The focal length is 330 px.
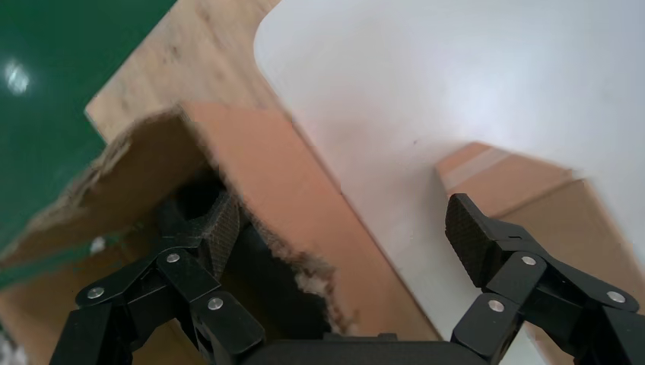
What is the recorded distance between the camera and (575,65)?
0.325m

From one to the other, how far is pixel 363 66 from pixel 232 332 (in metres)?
0.345

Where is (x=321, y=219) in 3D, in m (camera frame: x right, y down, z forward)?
(-0.002, 0.031, 0.313)

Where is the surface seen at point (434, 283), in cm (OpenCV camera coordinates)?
(14.5, 12.6, 42.9)

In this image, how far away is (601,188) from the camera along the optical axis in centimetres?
35.1

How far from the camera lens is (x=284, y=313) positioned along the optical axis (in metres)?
0.478

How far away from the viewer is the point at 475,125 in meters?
0.361

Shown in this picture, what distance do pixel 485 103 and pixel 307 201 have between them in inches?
8.65

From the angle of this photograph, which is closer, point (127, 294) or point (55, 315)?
point (127, 294)

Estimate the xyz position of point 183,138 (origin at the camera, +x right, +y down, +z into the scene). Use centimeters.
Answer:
(-12.2, -4.2, 28.8)

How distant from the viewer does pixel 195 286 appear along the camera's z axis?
3.68 inches

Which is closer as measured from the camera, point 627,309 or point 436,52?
point 627,309

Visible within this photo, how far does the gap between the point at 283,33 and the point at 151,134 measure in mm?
211

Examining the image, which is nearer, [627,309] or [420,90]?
[627,309]

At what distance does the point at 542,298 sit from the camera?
0.101 m

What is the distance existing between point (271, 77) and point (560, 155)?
1.097 feet

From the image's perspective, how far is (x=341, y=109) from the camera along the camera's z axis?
1.279ft

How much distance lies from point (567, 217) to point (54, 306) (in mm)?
444

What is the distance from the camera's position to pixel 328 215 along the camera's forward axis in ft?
1.109

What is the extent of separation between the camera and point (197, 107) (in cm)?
23.0

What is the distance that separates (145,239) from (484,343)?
0.445m
